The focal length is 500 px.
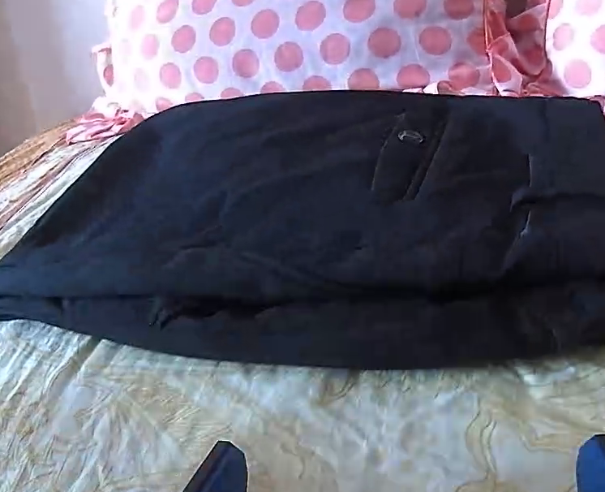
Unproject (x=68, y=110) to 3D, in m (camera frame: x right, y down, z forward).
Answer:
(-0.399, -0.232, 0.755)

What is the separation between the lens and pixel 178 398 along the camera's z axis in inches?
6.93

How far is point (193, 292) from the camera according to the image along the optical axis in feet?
0.593

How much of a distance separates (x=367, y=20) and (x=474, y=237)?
0.318 metres

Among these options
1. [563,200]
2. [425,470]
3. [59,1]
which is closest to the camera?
[425,470]

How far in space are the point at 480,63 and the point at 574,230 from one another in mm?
307

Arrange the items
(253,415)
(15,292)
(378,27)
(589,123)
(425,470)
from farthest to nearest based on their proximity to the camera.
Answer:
(378,27), (589,123), (15,292), (253,415), (425,470)

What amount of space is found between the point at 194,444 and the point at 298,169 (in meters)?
0.153

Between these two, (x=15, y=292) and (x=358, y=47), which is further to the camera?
(x=358, y=47)

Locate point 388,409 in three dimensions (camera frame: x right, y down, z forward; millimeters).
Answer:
(27, 53, 155)

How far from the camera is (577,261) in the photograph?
0.481 feet

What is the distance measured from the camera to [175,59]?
48.6 centimetres

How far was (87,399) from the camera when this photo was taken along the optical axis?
0.604 ft

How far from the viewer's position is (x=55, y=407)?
7.19 inches

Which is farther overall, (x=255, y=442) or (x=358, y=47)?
(x=358, y=47)

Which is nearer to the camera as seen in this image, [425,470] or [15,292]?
[425,470]

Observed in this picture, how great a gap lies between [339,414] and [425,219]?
0.286ft

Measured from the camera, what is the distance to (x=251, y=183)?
0.856ft

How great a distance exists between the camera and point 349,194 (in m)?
0.231

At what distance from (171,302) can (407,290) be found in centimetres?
8.8

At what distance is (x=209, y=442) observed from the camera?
15.4 cm

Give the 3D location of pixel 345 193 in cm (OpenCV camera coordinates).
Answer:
(1.9, -2.4, 23.2)

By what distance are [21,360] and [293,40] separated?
353 mm
